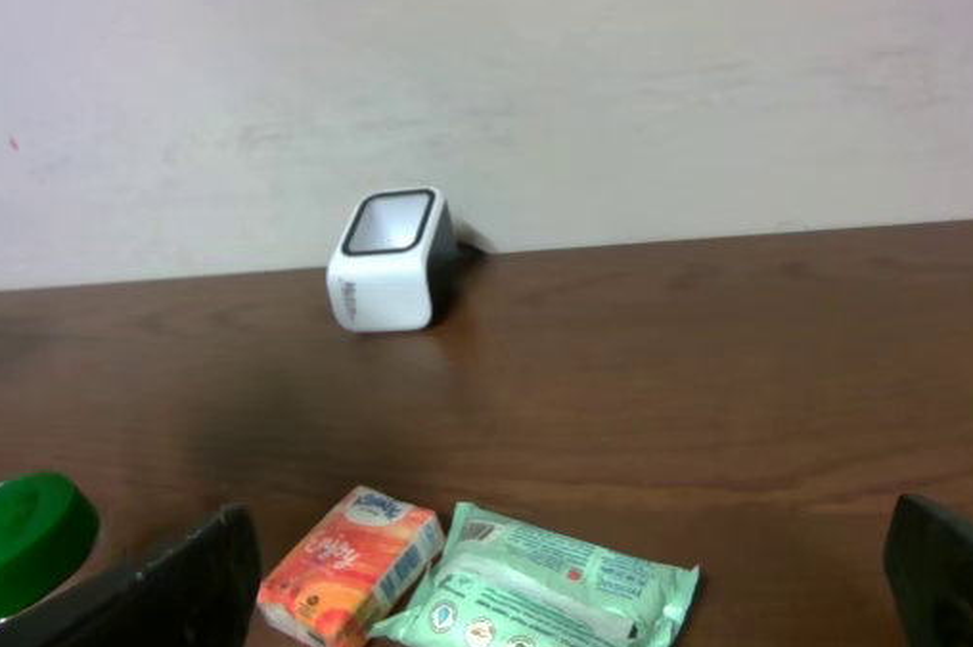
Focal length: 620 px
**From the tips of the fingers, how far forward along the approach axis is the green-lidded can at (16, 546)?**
About 0.111 m, forward only.

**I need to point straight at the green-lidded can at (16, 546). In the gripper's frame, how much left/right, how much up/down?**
You'd move 0.216 m left and 0.106 m down.

